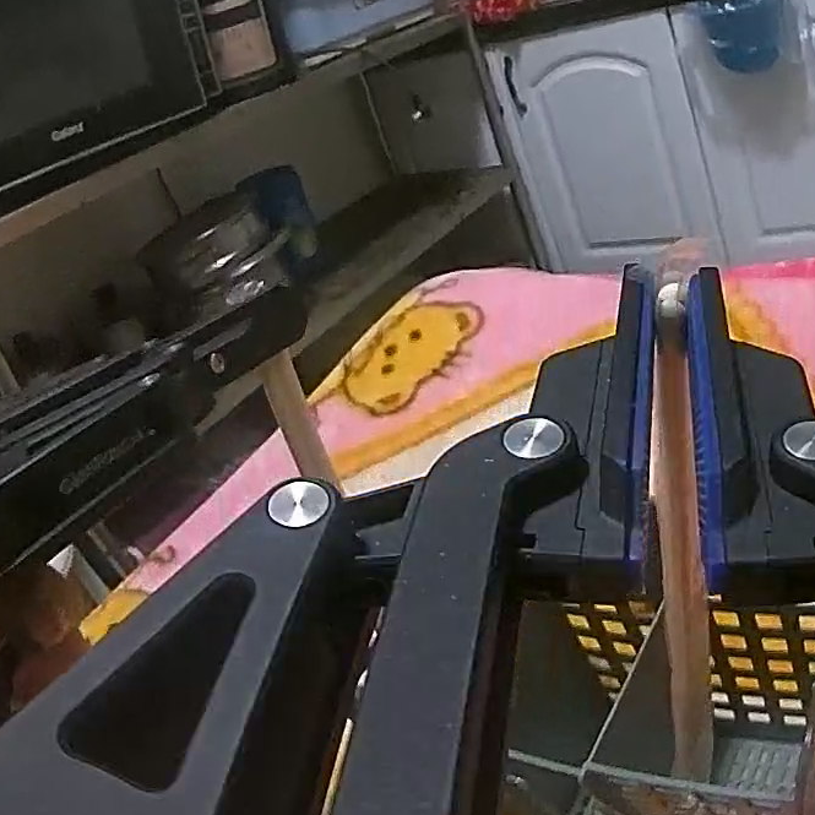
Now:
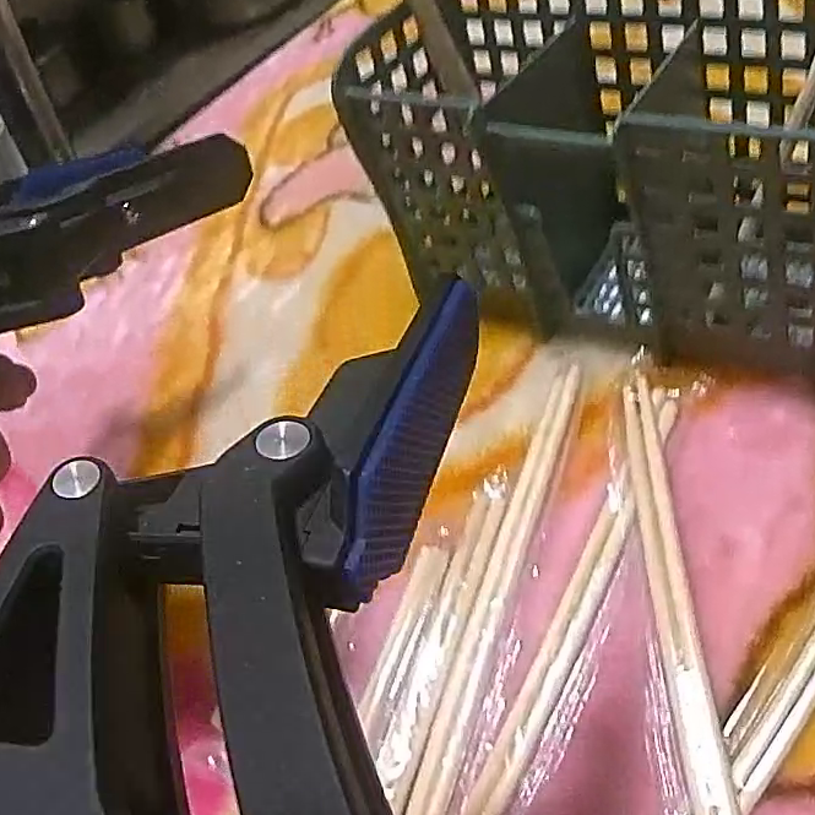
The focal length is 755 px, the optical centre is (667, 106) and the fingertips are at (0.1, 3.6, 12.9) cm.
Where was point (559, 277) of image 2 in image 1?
[552, 802]
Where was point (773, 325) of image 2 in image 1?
out of view
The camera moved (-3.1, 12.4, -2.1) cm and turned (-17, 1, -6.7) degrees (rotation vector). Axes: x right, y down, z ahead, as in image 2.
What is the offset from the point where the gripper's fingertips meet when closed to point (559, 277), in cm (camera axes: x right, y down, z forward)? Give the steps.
Match in image 1: (552, 802)
Lens distortion: too large to triangulate
Depth: about 26.9 cm
Right of the camera: about -4.0 cm
Down from the camera: about 6.3 cm
From the fingertips = (right, down, depth) - fingertips = (-4.0, 6.3, 26.9) - (0.1, 3.6, 12.9) = (-4.1, 2.7, 14.0) cm
Would closing now pinch that exact spot? no
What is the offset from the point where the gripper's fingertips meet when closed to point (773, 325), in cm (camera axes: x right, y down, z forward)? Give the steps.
Match in image 1: out of view, so can't triangulate
Depth: about 23.7 cm
Right of the camera: about 3.5 cm
Down from the camera: about 7.1 cm
From the fingertips = (right, down, depth) - fingertips = (3.5, 7.1, 23.7) - (0.1, 3.6, 12.9) = (3.4, 3.5, 10.8) cm
Would closing now pinch that exact spot? no
